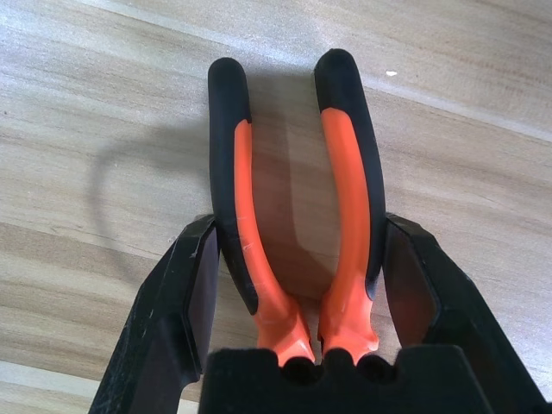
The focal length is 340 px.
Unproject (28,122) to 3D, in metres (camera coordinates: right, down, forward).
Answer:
(-0.081, -0.027, 0.111)

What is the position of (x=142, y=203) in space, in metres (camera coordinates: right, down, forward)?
(-0.045, 0.000, 0.117)

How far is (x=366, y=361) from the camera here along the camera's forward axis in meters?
0.063

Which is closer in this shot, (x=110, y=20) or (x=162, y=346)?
(x=162, y=346)

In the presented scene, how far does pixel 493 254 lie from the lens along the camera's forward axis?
122mm

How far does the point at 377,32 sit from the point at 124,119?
0.085 meters

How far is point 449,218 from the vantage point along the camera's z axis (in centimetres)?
11.9

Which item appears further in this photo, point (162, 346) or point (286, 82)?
point (286, 82)

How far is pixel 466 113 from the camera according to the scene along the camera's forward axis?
0.112 meters

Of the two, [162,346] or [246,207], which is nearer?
[162,346]

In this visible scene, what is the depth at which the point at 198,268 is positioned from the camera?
9.1 centimetres

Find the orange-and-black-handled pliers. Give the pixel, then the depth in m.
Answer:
[345,155], 0.103 m

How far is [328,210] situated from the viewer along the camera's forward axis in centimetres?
11.8

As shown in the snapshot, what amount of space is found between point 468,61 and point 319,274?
0.086m

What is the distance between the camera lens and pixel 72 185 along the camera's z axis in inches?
4.56

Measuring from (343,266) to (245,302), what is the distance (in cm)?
3.5

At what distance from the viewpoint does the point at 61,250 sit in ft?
0.396

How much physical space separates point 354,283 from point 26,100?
12.2cm
